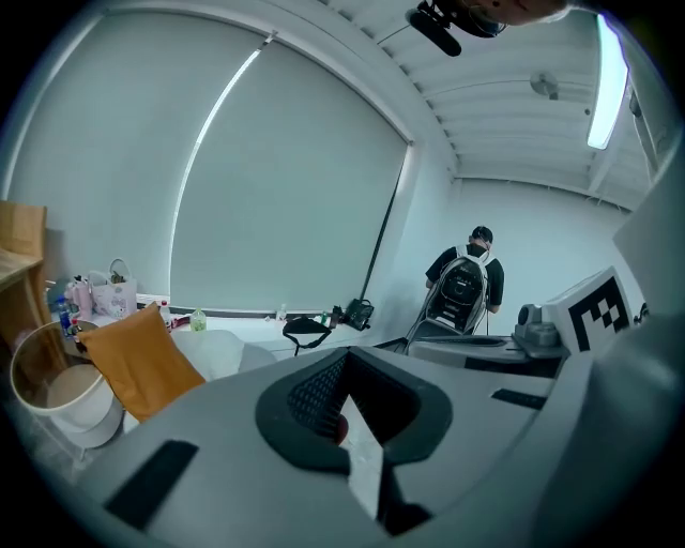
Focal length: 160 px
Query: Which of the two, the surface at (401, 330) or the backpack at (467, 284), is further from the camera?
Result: The surface at (401, 330).
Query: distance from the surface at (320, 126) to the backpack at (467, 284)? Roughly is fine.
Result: Approximately 154cm.
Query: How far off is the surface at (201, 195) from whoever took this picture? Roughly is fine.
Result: Approximately 72cm.
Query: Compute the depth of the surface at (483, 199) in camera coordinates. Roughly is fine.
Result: Approximately 203cm.
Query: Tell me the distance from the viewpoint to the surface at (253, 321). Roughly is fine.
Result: Approximately 118cm.
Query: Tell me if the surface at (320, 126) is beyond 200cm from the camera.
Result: No.
